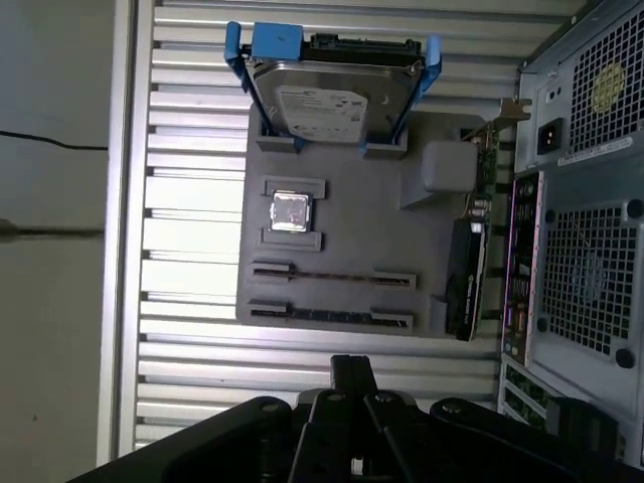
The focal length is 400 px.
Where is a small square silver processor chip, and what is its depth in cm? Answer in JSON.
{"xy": [289, 206], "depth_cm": 35.2}
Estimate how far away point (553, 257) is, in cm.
29.0
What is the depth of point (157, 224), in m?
0.373
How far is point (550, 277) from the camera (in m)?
0.295
